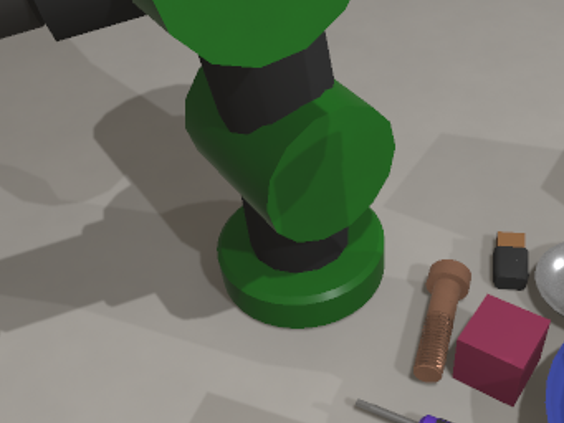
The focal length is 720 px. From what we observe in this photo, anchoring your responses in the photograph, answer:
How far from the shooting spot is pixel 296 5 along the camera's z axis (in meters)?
0.28

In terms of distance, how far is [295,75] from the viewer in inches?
15.78

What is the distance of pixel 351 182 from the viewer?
45.2 cm

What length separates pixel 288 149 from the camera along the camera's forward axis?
16.00 inches

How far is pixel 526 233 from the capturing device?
1.843 feet
